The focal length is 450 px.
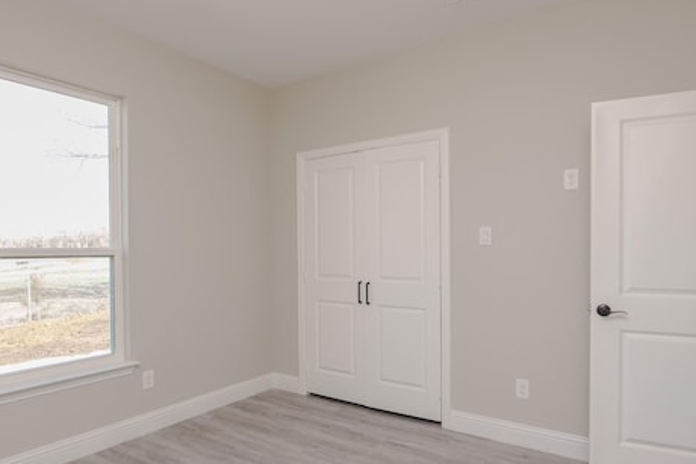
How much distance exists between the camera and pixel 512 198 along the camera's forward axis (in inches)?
120

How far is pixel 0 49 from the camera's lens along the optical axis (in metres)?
2.51

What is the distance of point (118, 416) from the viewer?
2.94 metres

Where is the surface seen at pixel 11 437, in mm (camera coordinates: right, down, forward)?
(-1910, 1169, 2412)

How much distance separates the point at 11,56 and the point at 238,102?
174 centimetres

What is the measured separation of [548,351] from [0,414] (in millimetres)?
3279

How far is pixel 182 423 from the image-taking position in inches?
128

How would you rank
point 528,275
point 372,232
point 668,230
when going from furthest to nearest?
point 372,232 > point 528,275 > point 668,230

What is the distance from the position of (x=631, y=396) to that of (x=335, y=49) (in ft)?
9.88

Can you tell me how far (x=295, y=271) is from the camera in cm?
410

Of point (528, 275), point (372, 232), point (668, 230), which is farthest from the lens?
point (372, 232)

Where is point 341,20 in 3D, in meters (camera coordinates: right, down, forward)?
(-0.05, -1.41, 3.07)

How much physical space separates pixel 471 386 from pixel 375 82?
2.44 meters

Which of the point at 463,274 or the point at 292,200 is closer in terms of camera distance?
the point at 463,274

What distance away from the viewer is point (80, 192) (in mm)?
2916

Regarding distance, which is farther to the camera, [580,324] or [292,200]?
[292,200]

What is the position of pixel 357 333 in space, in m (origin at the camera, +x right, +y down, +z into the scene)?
(0.08, 0.86, 3.72)

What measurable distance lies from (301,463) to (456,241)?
71.4 inches

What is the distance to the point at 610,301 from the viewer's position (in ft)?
8.19

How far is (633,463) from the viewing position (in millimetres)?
2397

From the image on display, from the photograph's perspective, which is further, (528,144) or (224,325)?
(224,325)

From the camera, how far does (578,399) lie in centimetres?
277

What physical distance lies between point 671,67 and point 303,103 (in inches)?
105
